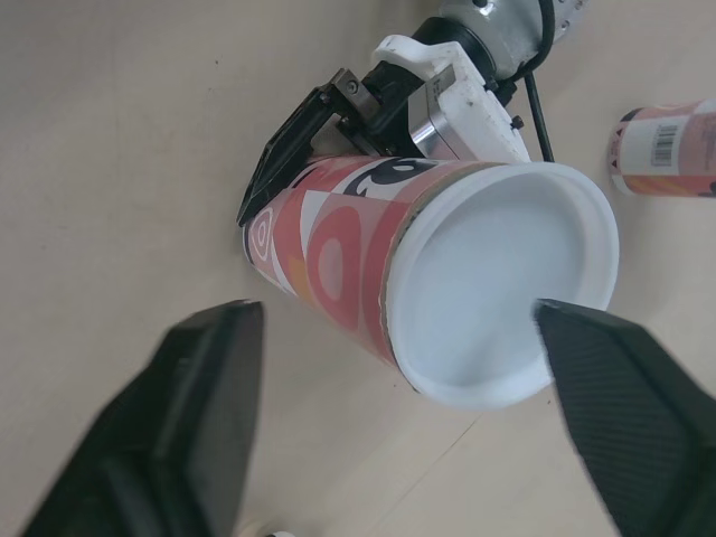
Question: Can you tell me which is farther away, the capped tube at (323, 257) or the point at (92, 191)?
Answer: The point at (92, 191), it's more distant.

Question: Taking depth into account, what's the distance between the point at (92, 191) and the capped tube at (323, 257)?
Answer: It's about 12.7cm.

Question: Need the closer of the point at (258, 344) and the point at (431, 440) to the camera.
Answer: Going with the point at (258, 344).

